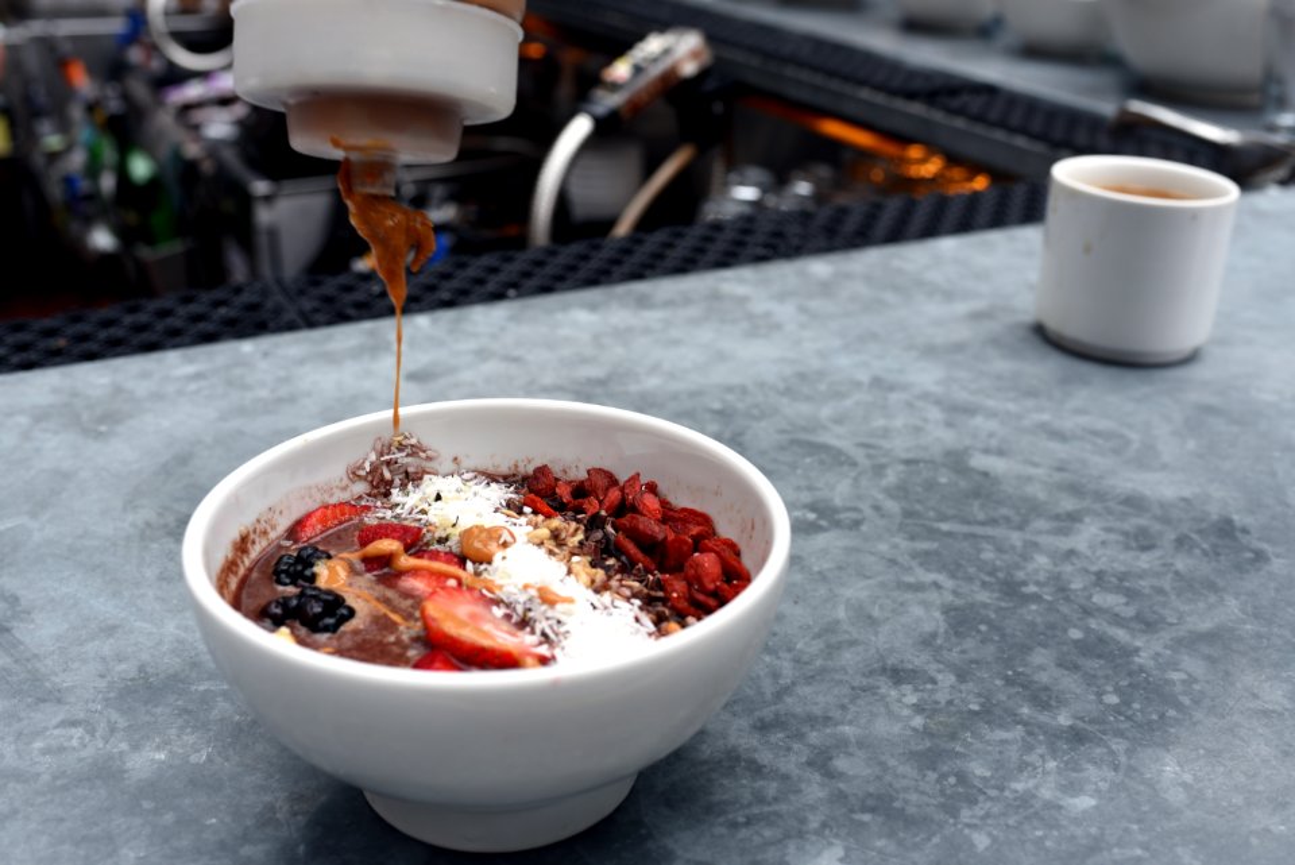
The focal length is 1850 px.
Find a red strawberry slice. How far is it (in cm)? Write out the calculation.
Position in the image: (476, 630)
Endpoints: (422, 602), (547, 663)
Span in pixels = √((547 − 422)² + (663 − 602)²) = 139 px
True span ≈ 3.3 cm
Depth = focal length × true span ÷ span in pixels = 1850 × 3.3 ÷ 139 = 43.9 cm
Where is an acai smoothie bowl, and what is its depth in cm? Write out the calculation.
Position in the image: (490, 605)
Endpoints: (198, 621), (781, 589)
Span in pixels = √((781 − 198)² + (621 − 589)²) = 584 px
True span ≈ 14.7 cm
Depth = focal length × true span ÷ span in pixels = 1850 × 14.7 ÷ 584 = 46.6 cm
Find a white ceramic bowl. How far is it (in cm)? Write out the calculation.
Position in the image: (490, 718)
Endpoints: (215, 659), (776, 605)
Span in pixels = √((776 − 215)² + (659 − 605)²) = 564 px
True span ≈ 13.1 cm
Depth = focal length × true span ÷ span in pixels = 1850 × 13.1 ÷ 564 = 43.0 cm
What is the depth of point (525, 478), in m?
0.543
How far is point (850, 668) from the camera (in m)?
0.539
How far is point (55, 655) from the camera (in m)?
0.532
